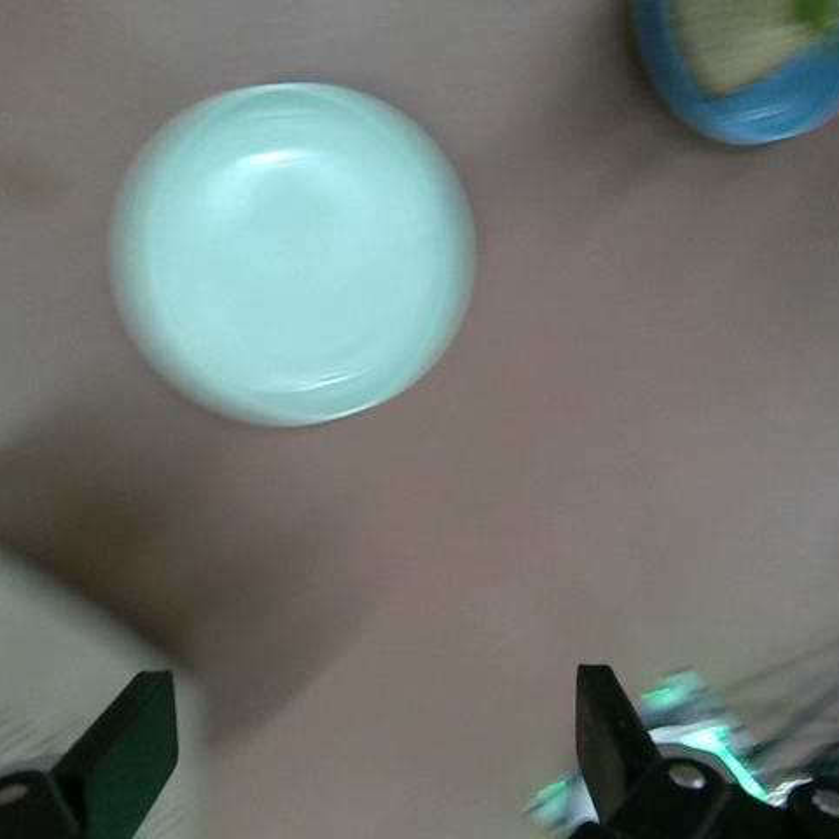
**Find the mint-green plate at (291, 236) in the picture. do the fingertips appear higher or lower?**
Lower.

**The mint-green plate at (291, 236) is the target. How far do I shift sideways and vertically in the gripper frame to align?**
Left 7.2 cm / up 15.7 cm.

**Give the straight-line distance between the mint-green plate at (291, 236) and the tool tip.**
32.2 cm.

